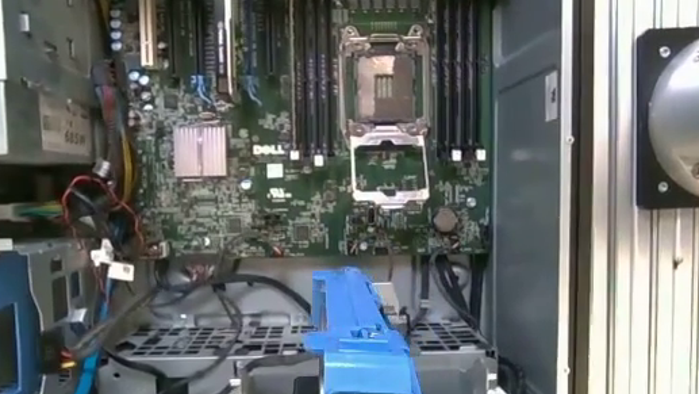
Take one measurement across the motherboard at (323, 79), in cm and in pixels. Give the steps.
Real size ≈ 31.2 cm
Opposite edges: (125, 79), (488, 79)
Apparent size = 488 - 125 = 363 px
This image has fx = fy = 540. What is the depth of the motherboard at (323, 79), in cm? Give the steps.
Distance = focal length · real size / apparent size = 540 · 31.2 / 363 = 46.4 cm
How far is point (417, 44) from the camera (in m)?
0.46
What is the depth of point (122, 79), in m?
0.46
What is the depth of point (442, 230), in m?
0.47
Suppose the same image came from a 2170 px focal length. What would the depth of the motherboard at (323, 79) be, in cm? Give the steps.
Distance = focal length · real size / apparent size = 2170 · 31.2 / 363 = 186.5 cm
